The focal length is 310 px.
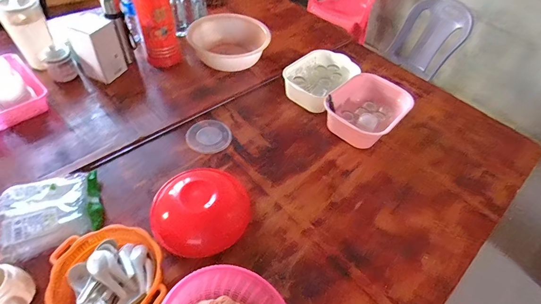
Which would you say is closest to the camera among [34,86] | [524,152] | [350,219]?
[350,219]

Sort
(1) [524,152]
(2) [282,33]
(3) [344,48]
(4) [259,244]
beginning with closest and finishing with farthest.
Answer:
(4) [259,244]
(1) [524,152]
(3) [344,48]
(2) [282,33]

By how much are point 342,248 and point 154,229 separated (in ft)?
1.59

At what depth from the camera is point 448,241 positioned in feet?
2.82

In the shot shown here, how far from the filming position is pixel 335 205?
2.937 feet

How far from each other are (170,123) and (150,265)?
1.648ft

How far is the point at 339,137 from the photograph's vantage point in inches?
41.17

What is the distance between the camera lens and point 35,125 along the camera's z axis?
3.283 feet

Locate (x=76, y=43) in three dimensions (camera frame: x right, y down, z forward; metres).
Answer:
(-0.647, -0.362, 1.024)

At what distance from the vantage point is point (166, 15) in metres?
1.09

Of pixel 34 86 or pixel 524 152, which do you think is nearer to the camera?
pixel 34 86

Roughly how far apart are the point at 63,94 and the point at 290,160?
0.83 meters

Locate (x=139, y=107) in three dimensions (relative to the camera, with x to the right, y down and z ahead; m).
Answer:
(-0.463, -0.157, 1.092)

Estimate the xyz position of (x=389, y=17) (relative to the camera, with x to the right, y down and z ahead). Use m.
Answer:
(0.697, -0.788, 1.798)

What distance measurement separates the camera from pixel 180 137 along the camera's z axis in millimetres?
1021

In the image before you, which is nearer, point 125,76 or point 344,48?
point 125,76

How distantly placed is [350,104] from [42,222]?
0.97 meters

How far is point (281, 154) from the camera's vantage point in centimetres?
102.2

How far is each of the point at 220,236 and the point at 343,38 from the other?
100.5 centimetres

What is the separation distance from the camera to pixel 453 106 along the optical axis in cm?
114.2

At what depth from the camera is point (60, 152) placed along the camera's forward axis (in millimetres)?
902

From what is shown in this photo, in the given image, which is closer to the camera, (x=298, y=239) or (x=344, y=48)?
(x=298, y=239)

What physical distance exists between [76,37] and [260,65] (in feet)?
2.06
